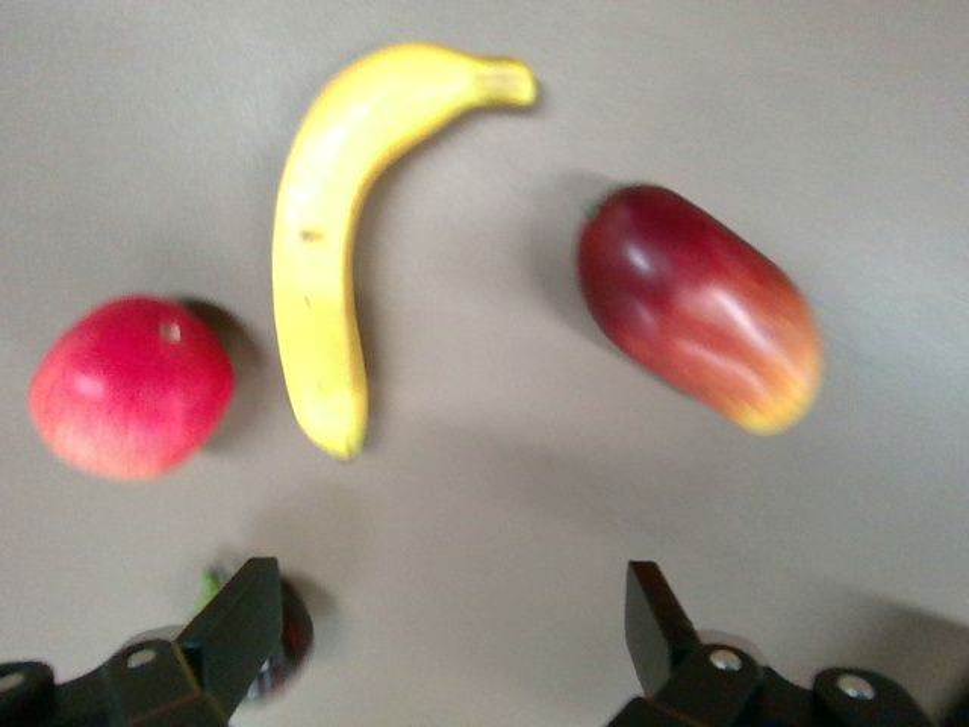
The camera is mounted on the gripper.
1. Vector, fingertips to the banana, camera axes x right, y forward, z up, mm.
(-24, 64, 171)
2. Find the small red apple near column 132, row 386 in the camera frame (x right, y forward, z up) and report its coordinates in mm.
(-143, 233, -7)
